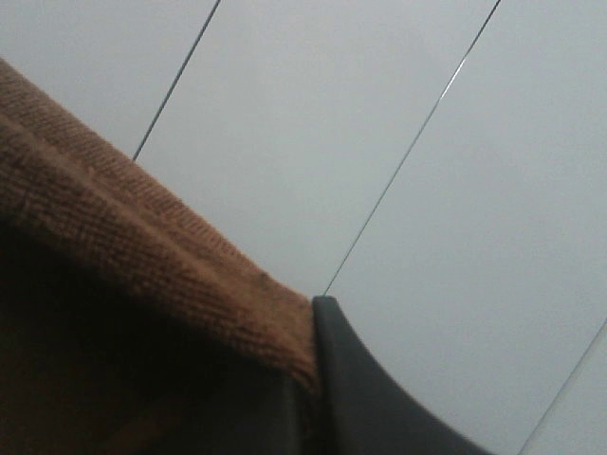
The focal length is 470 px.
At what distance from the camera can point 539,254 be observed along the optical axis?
0.542m

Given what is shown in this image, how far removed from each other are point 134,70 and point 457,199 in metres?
0.387

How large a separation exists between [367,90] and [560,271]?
0.300m

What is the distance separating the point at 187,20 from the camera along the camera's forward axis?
51.8 centimetres

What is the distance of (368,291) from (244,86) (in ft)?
0.899

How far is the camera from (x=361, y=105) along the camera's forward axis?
1.724 ft

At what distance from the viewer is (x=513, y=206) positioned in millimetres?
536

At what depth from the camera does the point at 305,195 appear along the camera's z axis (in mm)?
542

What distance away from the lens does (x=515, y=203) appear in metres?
0.535

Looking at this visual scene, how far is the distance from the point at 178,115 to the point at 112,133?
77 mm

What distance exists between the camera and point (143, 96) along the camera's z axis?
530 millimetres

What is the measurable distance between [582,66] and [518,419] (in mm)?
410

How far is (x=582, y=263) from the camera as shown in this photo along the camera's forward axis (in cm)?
54.2

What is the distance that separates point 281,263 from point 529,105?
327 mm

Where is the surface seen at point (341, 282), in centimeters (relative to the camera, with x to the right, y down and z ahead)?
(4.5, 8.3, 55.7)

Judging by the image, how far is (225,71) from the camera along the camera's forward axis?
0.525 m

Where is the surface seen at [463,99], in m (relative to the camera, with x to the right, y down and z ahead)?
(0.174, -0.123, 0.522)

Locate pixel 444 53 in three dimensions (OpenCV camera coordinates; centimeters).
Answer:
(15.1, -17.0, 51.5)
